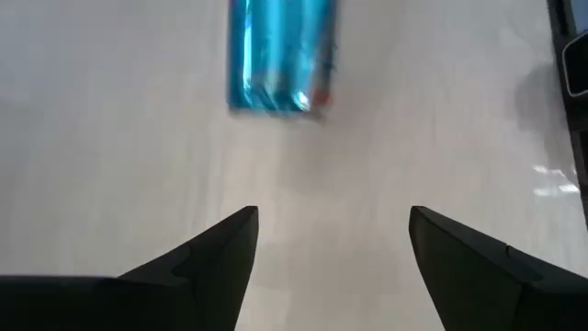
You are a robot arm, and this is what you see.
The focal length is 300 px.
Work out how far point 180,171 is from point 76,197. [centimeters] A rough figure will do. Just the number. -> 9
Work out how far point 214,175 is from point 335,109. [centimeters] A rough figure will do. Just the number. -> 11
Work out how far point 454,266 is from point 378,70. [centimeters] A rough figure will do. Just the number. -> 21
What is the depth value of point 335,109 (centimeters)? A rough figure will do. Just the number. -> 25
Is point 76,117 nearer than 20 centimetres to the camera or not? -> No
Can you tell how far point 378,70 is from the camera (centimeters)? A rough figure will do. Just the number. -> 25
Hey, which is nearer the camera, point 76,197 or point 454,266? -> point 454,266
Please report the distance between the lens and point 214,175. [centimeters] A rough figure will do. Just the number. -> 24
